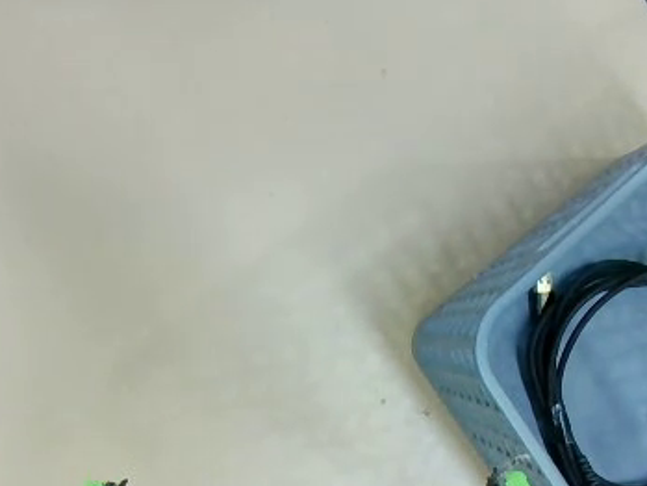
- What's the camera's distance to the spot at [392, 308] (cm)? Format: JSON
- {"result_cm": 36.6}
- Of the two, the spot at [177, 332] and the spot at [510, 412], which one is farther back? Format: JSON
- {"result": "spot at [177, 332]"}
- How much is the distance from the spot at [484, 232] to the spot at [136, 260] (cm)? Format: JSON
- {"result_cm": 19.5}
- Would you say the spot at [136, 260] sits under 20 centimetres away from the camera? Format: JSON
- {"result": false}
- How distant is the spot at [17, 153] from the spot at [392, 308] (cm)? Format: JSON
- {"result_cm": 22.5}
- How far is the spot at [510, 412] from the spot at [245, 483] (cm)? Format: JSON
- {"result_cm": 16.2}
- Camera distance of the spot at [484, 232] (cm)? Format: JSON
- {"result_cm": 38.0}
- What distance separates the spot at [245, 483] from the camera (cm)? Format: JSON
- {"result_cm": 34.3}
